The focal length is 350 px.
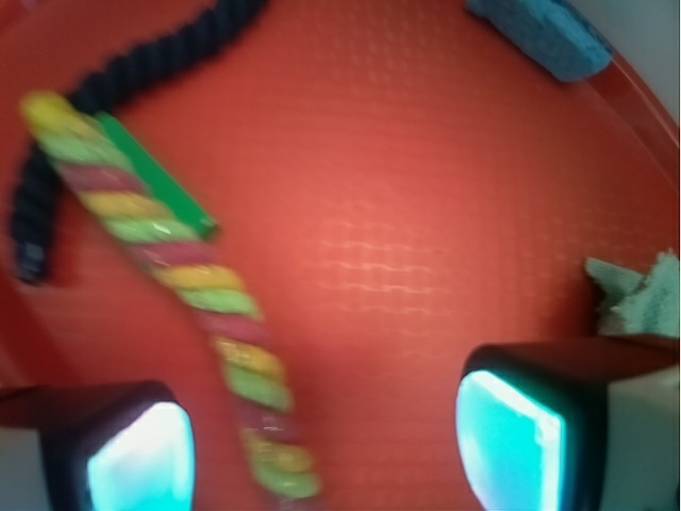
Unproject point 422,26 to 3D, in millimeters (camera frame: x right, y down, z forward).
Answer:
(46, -110, 158)

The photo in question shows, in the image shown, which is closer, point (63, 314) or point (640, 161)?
point (63, 314)

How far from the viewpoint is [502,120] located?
0.154m

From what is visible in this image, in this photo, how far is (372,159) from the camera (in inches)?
5.76

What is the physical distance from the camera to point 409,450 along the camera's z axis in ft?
0.424

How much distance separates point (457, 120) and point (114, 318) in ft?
0.531

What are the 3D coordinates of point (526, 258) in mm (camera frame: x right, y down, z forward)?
(86, -1, 145)

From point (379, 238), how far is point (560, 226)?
0.268 ft

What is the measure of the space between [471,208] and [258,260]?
9.1 centimetres

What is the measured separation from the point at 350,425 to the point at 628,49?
21.4 centimetres

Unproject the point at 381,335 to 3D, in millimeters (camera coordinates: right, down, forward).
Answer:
(22, 29, 135)

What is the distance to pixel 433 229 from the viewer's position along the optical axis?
14.4cm

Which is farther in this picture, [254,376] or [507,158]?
[507,158]

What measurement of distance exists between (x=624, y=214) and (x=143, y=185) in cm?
20.0

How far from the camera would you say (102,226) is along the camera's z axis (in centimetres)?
13.1

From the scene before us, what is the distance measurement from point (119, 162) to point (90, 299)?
5.8cm

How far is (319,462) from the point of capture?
0.126 metres

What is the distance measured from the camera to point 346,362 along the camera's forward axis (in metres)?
0.132

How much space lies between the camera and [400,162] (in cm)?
14.7

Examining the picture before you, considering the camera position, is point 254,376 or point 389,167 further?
point 389,167

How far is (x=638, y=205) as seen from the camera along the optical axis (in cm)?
15.4
